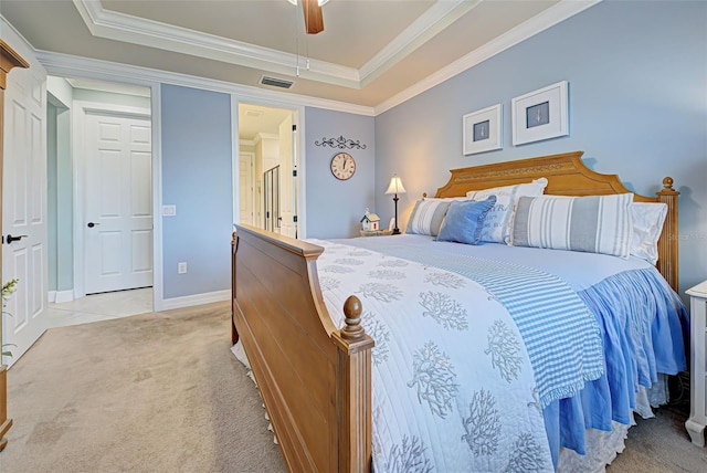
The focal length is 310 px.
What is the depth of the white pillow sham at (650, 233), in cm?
176.6
